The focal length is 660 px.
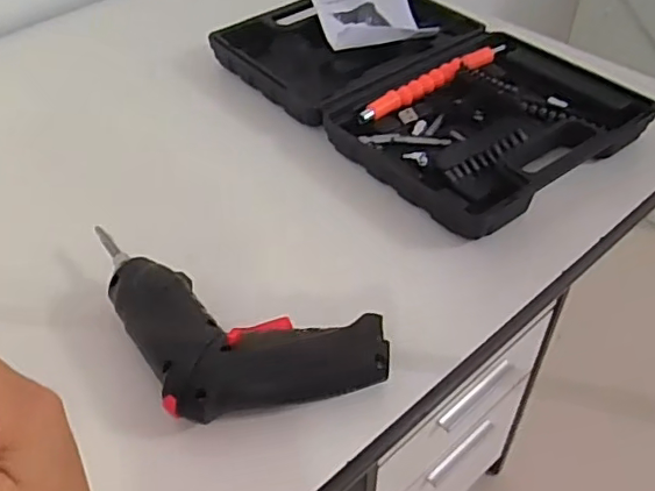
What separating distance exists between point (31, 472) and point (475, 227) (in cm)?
32.8

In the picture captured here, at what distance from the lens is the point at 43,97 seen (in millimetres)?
631

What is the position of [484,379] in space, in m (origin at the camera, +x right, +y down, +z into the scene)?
(0.185, 0.159, 0.786)

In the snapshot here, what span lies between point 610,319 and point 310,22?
3.781 ft

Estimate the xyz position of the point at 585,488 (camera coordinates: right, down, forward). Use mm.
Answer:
(605, 570, 1579)

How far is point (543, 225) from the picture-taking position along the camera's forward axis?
530 millimetres

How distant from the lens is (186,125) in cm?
59.5

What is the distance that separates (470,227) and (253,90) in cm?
25.8

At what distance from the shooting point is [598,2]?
5.000 feet

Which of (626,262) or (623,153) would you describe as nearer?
(623,153)

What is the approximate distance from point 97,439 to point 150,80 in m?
0.39

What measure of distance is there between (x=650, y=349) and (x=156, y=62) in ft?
3.98

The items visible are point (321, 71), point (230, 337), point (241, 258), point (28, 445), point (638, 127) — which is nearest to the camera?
point (28, 445)

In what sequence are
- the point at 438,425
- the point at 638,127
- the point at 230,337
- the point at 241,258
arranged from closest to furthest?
the point at 230,337 < the point at 241,258 < the point at 638,127 < the point at 438,425

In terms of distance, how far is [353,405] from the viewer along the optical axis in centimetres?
37.0

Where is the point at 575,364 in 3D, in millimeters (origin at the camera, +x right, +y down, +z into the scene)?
(598, 288, 1623)

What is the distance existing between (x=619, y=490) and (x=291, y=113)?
1351 mm

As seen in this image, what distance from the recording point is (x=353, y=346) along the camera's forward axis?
1.170 ft

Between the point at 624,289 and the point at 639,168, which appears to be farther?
the point at 624,289

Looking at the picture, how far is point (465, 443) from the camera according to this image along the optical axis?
87.4 centimetres

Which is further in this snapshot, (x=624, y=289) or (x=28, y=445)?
(x=624, y=289)

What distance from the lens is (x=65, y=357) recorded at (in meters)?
0.40

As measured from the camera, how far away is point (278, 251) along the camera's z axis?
45.9cm
